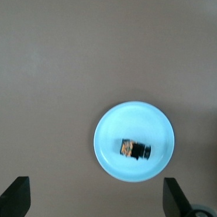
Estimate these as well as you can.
Say whether the plate seen at (126, 123) is less than 35in from the pincer tips. Return a boolean.
True
What is the projected distance from the fingertips to the switch seen at (134, 149) along the approach direction, in inches?
13.4
With respect to the gripper, is the switch seen at (134, 149) located on the left or on the right?
right
